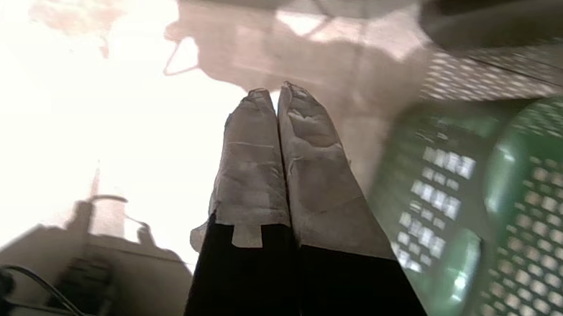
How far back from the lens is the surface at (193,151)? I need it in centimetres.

68.0 cm

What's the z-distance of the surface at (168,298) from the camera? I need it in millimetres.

712 mm

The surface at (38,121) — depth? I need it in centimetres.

63.5 cm

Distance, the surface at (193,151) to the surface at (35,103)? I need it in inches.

9.4 in

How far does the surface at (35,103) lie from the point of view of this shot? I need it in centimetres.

63.0 cm

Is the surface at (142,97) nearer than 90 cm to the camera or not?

yep

